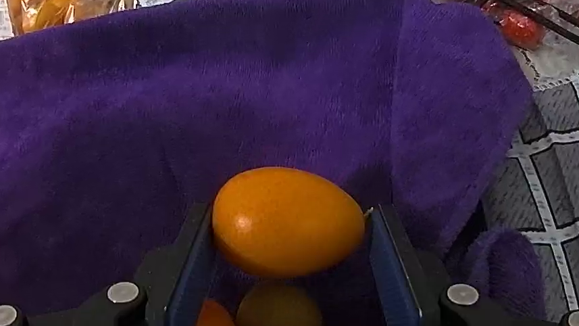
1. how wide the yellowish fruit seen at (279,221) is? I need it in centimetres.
3.0
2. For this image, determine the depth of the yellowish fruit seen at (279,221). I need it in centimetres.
10.2
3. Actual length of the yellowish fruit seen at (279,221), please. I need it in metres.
0.041
